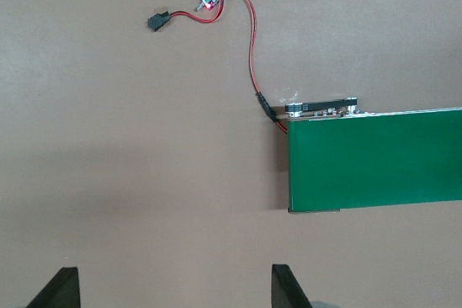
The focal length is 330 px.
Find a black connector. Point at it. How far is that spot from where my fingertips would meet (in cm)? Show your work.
Where the fingertips would meet: at (177, 273), depth ≈ 16.4 cm
Black connector: at (155, 22), depth ≈ 53.1 cm
Forward = object depth - fingertip depth = 53.1 - 16.4 = 36.7 cm
Right of the fingertips ≈ -5.9 cm
Down from the fingertips ≈ -27.1 cm
Total distance = sqrt(forward^2 + right^2 + down^2) = sqrt(36.7^2 + (-5.9)^2 + (-27.1)^2) = 46.0 cm
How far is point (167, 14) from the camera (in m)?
0.53
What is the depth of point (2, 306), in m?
0.65
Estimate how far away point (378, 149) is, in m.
0.51
